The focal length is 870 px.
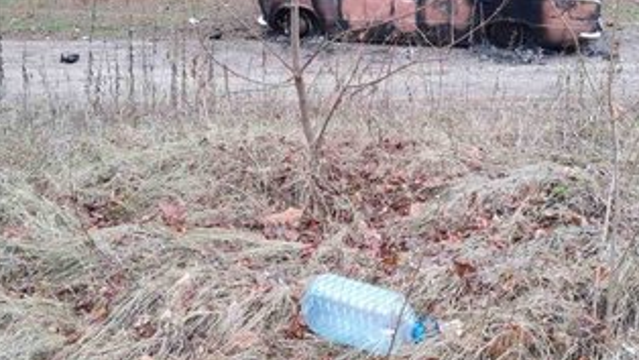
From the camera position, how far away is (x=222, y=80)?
27.1 feet

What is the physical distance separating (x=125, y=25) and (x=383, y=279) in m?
8.20

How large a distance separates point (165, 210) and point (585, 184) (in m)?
2.52

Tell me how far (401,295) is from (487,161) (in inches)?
72.1

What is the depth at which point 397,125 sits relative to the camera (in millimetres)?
6584

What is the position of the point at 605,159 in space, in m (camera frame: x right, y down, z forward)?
(1.87, -0.13, 5.66)

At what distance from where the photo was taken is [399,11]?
976cm

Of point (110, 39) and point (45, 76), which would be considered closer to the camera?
point (45, 76)

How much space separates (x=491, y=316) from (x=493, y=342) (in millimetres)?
198

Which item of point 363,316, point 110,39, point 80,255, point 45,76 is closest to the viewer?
point 363,316

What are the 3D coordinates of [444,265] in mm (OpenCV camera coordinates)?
(635, 432, 4434)

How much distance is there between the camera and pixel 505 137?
6.26 meters

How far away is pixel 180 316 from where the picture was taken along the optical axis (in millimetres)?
4196

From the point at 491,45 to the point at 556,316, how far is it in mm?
6519

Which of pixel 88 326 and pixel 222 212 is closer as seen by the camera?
pixel 88 326

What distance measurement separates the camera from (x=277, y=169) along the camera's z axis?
564 cm

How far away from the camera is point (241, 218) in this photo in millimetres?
5264

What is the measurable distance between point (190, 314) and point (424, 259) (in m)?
1.24

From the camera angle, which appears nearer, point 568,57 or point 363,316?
point 363,316

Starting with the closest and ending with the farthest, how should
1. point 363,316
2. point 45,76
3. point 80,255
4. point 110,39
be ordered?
point 363,316
point 80,255
point 45,76
point 110,39

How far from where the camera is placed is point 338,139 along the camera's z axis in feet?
20.5

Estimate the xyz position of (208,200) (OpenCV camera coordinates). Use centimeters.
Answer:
(-69, 12, 548)

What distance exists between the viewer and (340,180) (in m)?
5.56
